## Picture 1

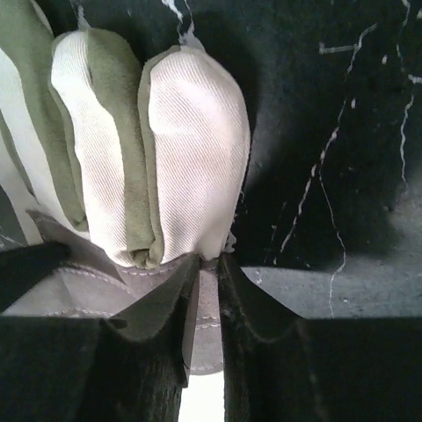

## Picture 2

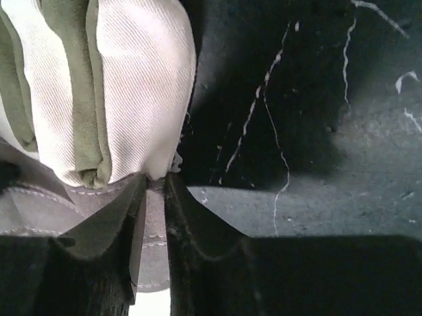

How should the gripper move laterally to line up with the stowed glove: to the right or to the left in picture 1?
Left

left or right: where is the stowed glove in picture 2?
Left

